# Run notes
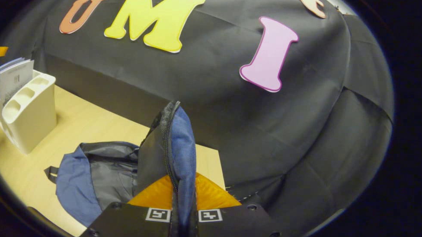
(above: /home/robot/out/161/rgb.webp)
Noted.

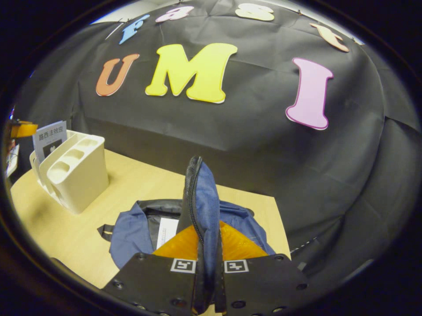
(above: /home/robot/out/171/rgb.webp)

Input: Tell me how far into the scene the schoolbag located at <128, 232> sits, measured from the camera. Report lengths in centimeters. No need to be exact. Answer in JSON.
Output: {"answer_cm": 27}
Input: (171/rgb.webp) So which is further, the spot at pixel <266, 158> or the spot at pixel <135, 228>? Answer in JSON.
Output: {"answer": "spot at pixel <266, 158>"}
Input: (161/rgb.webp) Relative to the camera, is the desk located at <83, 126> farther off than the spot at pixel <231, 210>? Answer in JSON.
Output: {"answer": true}
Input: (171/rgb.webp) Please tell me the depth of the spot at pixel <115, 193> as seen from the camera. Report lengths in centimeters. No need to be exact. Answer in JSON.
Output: {"answer_cm": 41}
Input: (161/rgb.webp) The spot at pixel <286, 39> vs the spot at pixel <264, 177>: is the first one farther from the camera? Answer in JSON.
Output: {"answer": false}
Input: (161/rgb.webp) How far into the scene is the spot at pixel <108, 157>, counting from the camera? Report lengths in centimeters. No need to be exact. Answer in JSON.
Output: {"answer_cm": 31}
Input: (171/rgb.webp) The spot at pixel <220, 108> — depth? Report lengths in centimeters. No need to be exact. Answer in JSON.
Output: {"answer_cm": 49}
